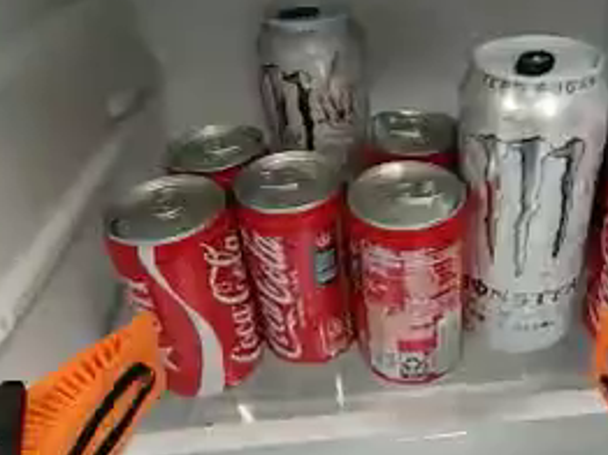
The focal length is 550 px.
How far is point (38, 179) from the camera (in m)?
0.27
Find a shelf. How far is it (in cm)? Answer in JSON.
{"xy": [356, 425], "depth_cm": 25.6}
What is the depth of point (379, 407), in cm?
26.5
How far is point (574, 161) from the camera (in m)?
0.23
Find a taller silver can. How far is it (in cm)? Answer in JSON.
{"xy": [534, 198], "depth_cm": 24.0}
